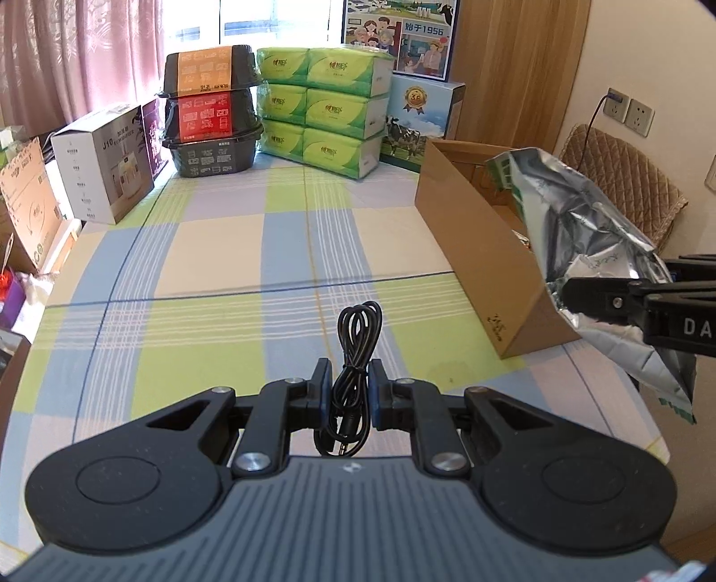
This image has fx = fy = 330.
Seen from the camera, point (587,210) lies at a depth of 5.6 inches.
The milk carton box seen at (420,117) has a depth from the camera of 23.8 inches.
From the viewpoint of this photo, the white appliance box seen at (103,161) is 15.9 inches away.
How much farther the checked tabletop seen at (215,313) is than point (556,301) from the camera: 8.4 inches.
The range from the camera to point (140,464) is 2.0 inches.
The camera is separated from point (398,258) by 18.8 inches.
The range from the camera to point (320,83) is 21.0 inches.
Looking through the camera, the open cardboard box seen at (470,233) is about 16.0 inches away.
